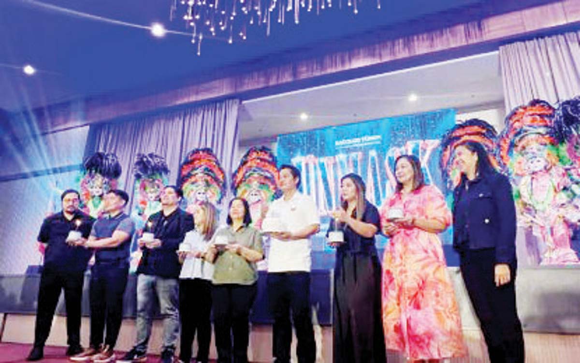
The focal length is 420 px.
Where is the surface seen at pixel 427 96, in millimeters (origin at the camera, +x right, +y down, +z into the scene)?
(2108, -1309, 6422)

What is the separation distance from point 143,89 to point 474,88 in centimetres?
523

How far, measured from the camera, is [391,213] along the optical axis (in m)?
2.30

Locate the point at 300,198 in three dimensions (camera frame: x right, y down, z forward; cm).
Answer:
(8, 13, 316)

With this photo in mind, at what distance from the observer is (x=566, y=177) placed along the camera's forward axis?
13.7 feet

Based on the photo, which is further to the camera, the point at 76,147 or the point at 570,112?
the point at 76,147

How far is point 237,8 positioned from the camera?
4.89 meters

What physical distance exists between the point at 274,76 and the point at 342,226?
12.2ft

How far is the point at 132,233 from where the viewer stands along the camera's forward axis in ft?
12.1

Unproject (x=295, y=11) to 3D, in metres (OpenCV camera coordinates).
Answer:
(0.07, -2.00, 4.92)

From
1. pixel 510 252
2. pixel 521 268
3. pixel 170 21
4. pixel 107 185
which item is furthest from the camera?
pixel 107 185

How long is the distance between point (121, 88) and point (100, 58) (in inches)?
34.7

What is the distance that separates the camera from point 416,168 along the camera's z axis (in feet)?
8.64

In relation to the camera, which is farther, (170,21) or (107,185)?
(107,185)

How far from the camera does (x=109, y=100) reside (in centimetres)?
716

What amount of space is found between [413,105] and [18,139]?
24.4ft

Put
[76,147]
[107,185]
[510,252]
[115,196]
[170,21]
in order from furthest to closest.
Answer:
[76,147], [107,185], [170,21], [115,196], [510,252]

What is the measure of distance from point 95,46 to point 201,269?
413 centimetres

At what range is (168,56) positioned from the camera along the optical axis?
238 inches

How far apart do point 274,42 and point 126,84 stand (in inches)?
107

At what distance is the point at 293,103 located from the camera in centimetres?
656

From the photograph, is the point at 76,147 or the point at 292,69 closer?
the point at 292,69

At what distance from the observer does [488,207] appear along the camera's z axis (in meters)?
2.29
